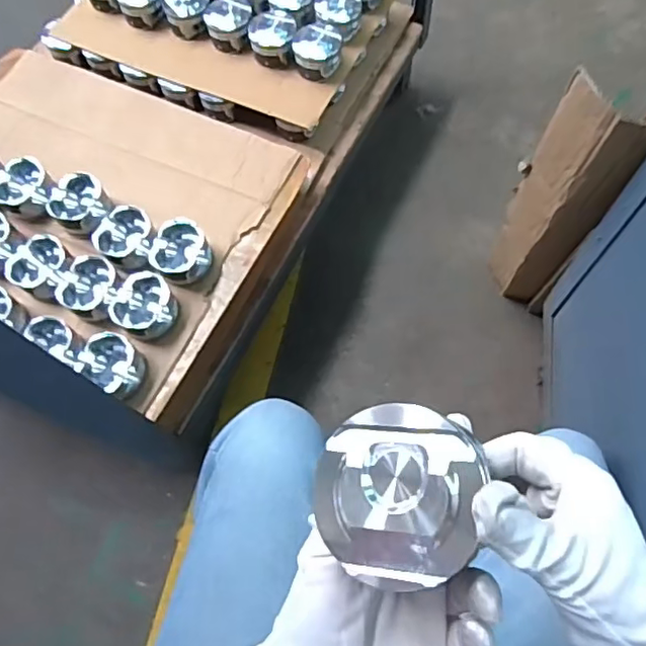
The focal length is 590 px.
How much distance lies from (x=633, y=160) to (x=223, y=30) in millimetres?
782

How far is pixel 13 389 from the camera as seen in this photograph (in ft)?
1.706

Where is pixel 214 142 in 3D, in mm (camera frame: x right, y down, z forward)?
(-184, -307, 1001)

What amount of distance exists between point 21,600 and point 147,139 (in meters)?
0.797

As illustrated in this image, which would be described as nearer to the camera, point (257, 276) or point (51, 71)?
point (257, 276)

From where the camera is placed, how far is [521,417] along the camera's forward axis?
3.435 feet

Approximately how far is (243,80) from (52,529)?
2.840ft

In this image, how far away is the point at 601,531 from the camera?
279 millimetres

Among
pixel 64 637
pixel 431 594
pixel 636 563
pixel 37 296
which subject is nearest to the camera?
pixel 636 563

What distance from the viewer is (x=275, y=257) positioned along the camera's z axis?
0.987m

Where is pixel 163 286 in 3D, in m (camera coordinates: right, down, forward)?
(-0.227, -0.053, 0.852)

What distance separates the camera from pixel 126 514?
1056mm

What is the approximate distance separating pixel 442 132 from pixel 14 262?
2.946 feet

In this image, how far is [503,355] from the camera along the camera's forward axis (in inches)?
43.06

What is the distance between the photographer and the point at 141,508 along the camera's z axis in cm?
105.4

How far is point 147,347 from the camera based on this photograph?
0.863m

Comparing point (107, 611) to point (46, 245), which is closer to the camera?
point (46, 245)

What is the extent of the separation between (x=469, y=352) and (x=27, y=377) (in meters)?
0.789

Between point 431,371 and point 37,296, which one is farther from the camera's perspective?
point 431,371

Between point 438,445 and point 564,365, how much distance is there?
58.7cm

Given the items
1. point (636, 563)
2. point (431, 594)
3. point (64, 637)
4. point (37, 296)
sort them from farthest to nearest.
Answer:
point (64, 637), point (37, 296), point (431, 594), point (636, 563)

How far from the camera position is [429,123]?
1.309m

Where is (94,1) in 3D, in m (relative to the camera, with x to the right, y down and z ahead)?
(-0.438, -0.620, 1.141)
